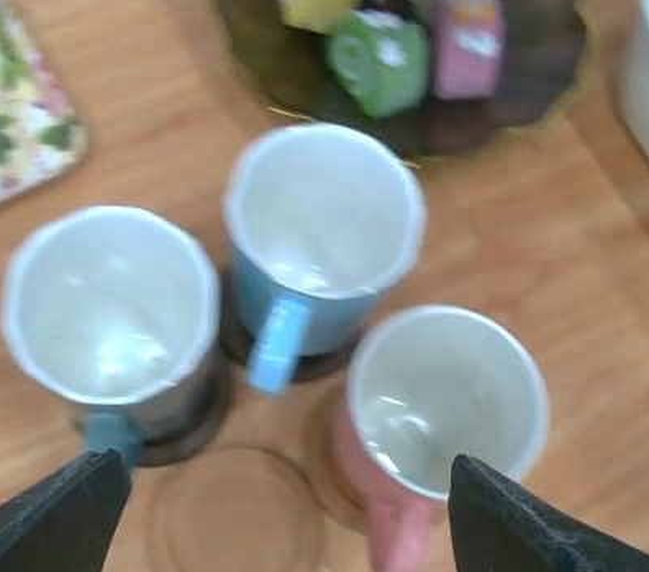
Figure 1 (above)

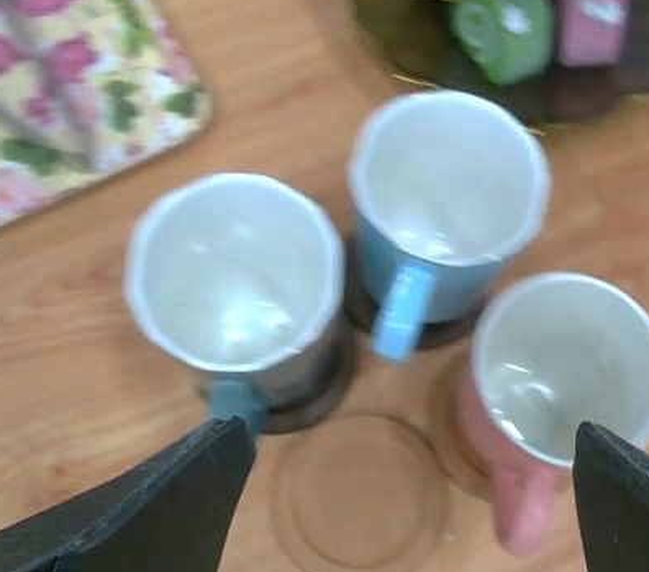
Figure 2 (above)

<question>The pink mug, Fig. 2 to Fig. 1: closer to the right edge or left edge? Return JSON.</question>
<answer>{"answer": "left edge"}</answer>
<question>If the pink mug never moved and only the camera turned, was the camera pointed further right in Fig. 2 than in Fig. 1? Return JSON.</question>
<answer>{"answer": "no"}</answer>
